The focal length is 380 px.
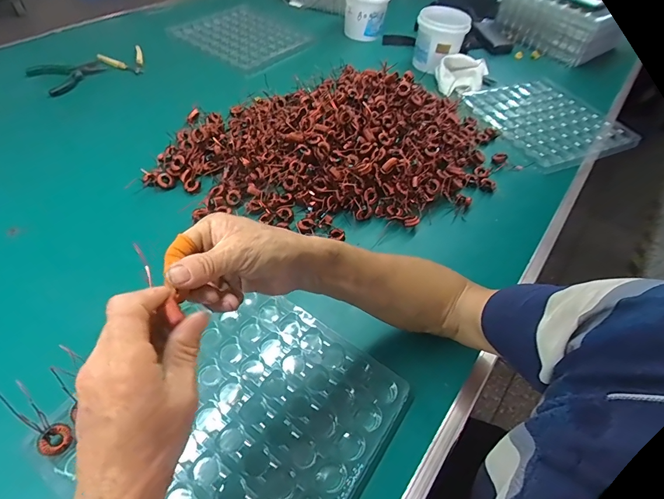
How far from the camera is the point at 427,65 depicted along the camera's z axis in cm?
94.4

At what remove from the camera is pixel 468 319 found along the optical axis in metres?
0.40

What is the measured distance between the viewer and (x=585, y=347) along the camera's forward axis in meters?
0.27

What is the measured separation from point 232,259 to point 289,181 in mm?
347

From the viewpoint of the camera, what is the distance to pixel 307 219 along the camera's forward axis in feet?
1.94

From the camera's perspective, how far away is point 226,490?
35.4cm

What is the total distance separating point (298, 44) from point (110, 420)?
1.00 metres

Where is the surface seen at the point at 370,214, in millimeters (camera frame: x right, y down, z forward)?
(63, -57, 610)

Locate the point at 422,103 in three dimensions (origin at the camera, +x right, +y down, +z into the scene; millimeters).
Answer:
(173, -280, 726)

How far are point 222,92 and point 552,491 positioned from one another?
0.82m

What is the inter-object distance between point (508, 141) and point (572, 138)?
148 mm

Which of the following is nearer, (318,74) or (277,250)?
(277,250)

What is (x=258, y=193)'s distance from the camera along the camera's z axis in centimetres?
58.5

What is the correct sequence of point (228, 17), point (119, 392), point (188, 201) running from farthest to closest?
1. point (228, 17)
2. point (188, 201)
3. point (119, 392)

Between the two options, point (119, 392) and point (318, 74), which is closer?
point (119, 392)

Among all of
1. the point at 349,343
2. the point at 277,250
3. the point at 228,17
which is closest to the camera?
the point at 277,250

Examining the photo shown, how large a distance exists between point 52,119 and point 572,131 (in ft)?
3.41

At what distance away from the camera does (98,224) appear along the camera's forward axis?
556 mm

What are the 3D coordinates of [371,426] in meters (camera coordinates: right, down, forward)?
(0.043, 0.192, 0.411)

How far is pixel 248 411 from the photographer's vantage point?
0.40 metres

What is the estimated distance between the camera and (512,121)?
32.91 inches

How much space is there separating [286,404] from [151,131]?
55.5 cm

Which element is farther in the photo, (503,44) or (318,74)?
(503,44)
